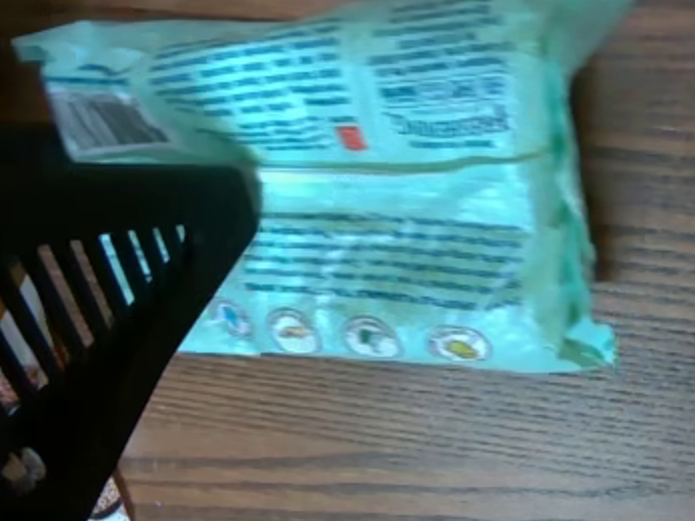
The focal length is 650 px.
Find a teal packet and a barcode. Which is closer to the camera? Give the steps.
Teal packet: pixel (383, 105), depth: about 10.9 cm
Barcode: pixel (103, 121), depth: about 13.5 cm
Comparison: 10.9 < 13.5
Closer to the camera: teal packet
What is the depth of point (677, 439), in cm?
16.4
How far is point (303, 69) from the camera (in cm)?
11.1
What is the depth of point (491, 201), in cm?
11.2
